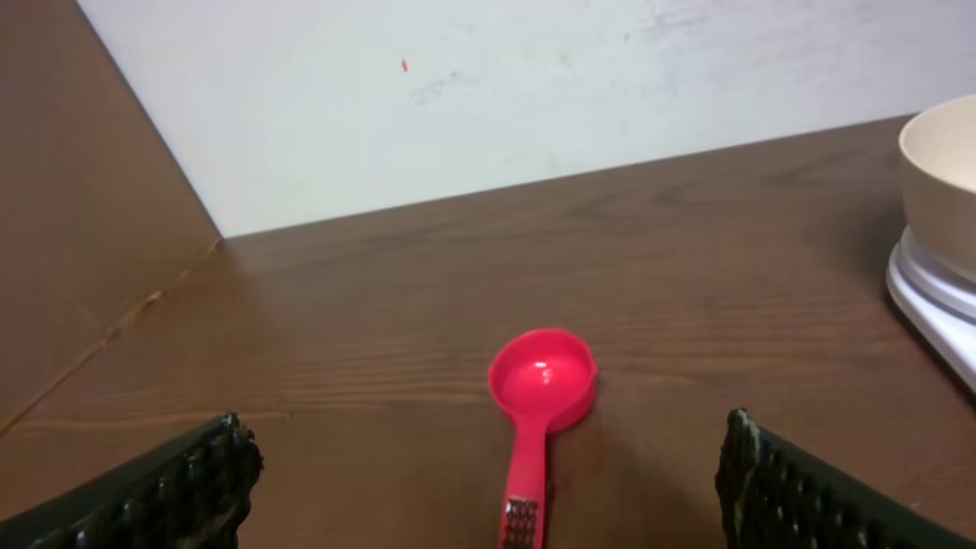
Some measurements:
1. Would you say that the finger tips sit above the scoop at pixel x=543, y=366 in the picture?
no
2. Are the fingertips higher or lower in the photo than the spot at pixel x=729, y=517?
higher
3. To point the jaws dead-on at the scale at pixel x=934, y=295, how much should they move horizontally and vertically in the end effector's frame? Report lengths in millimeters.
right: 243, then down: 56
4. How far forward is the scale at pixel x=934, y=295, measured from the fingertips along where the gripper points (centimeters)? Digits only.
16.7
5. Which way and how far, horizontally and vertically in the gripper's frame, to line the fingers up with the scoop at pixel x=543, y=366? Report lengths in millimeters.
right: 34, then down: 126
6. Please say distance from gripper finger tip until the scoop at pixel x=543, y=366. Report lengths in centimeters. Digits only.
23.5
